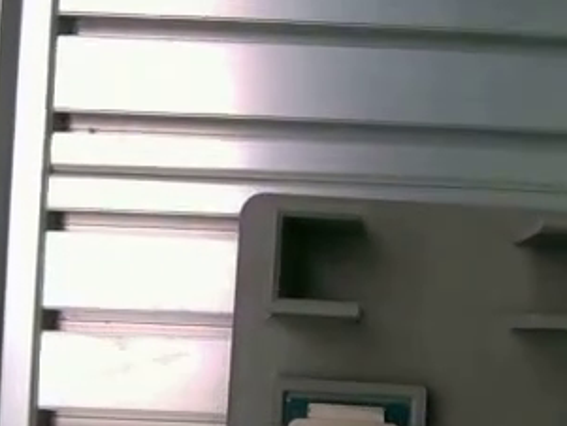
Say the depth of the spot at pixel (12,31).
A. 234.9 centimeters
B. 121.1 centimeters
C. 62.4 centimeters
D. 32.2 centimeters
D. 32.2 centimeters
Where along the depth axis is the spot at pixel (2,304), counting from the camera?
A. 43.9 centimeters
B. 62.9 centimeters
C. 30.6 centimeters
C. 30.6 centimeters
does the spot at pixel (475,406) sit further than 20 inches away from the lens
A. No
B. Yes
A. No
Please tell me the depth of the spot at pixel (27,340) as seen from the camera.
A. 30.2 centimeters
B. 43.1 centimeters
A. 30.2 centimeters
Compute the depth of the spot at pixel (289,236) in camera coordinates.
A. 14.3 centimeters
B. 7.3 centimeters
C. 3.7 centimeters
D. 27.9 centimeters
D. 27.9 centimeters
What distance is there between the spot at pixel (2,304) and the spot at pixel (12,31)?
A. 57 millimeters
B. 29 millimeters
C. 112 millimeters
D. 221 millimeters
C. 112 millimeters
